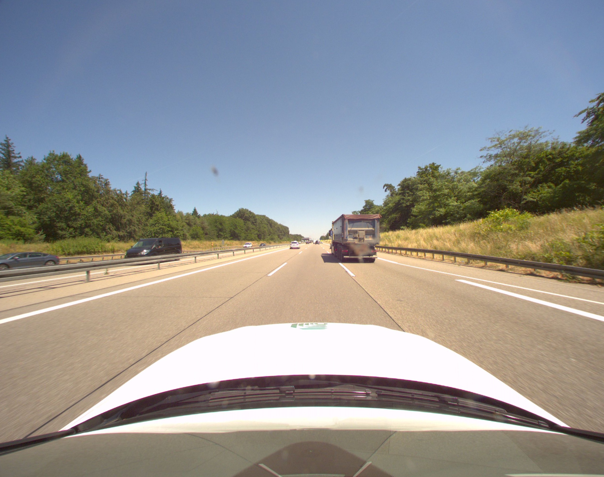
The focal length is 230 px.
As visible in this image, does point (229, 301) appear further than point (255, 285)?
No

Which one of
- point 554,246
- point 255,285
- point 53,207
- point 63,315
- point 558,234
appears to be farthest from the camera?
point 53,207

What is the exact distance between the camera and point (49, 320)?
4.40 metres

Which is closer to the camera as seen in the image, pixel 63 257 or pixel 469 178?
pixel 63 257

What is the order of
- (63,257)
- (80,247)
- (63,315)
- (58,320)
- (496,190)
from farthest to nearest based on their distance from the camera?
(496,190) → (80,247) → (63,257) → (63,315) → (58,320)

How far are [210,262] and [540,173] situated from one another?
4113 centimetres

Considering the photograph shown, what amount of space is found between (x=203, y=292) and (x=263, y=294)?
1826 millimetres

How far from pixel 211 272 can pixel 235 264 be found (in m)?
4.07

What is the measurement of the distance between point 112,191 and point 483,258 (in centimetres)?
6336

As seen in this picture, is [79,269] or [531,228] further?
[531,228]

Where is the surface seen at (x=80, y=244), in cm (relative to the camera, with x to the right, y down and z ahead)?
(-2864, 96, 2861)

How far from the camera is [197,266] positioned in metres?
14.0

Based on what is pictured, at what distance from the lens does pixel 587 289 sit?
687 centimetres

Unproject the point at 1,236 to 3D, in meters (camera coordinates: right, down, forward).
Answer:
(-37.37, -0.09, 27.73)

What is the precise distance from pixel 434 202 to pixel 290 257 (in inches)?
1195

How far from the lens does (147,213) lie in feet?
232

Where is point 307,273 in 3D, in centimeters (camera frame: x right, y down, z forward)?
(6, 167, 1051)

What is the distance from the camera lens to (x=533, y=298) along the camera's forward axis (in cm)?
597

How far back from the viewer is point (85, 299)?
604 centimetres

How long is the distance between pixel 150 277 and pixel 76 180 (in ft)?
164

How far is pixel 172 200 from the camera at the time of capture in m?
77.6

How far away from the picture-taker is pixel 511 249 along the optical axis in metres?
12.8

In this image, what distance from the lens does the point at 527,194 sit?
93.2ft
